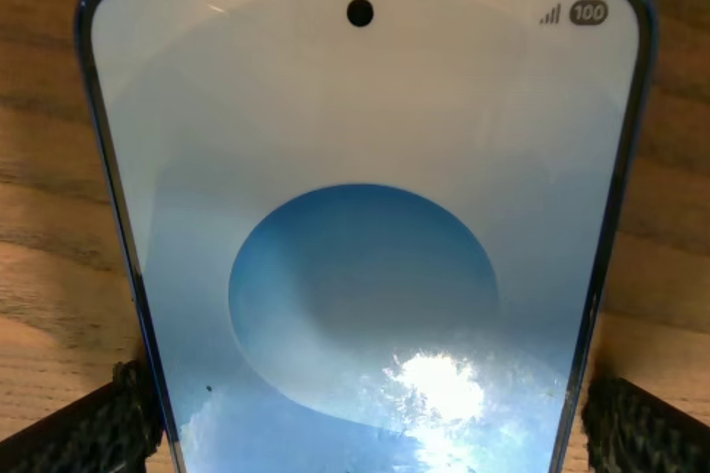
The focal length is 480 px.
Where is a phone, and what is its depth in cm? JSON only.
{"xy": [365, 123], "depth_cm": 6.5}
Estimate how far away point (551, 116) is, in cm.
6.4
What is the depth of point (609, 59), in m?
0.061
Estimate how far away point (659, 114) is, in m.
0.073
